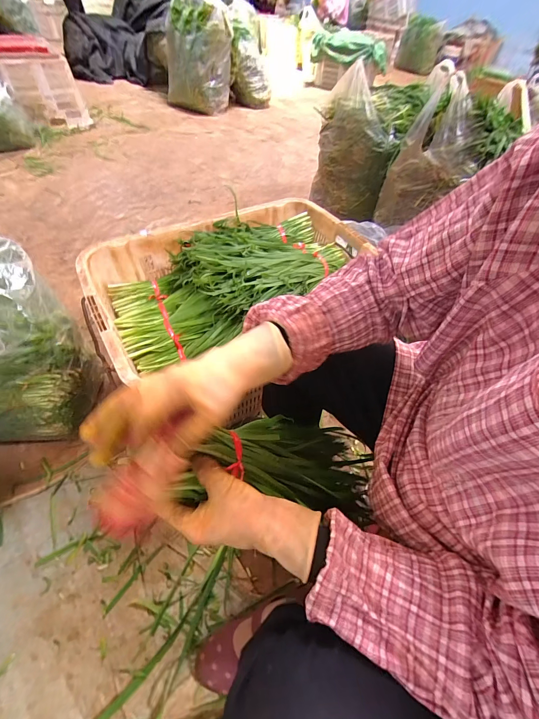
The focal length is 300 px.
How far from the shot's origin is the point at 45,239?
125.4 cm

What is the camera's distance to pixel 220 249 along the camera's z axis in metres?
0.754

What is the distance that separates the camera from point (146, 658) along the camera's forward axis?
546 millimetres

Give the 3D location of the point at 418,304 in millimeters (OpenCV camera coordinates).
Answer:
(161, -60, 321)

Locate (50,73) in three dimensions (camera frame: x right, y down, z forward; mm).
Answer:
(-1320, -1723, 1792)

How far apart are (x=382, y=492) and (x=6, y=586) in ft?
2.484

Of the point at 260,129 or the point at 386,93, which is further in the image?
the point at 260,129

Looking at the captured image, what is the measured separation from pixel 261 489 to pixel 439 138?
1.078 m

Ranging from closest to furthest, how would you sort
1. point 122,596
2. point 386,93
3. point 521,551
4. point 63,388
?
point 521,551 < point 122,596 < point 63,388 < point 386,93

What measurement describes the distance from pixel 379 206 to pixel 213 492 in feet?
3.760

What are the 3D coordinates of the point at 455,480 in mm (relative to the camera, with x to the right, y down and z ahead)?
(170, 110, 271)

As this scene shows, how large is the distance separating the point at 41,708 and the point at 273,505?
0.611 metres

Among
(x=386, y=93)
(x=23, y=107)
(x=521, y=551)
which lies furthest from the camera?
(x=23, y=107)

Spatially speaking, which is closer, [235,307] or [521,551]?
[521,551]

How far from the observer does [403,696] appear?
0.768 feet

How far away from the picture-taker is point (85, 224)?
1.370m

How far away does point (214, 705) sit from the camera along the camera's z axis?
51.9 centimetres

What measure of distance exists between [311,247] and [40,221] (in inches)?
51.21

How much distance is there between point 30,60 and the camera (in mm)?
1726

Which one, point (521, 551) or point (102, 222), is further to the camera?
point (102, 222)

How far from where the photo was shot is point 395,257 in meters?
0.328

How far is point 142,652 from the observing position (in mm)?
550

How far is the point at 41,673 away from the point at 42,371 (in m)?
0.551
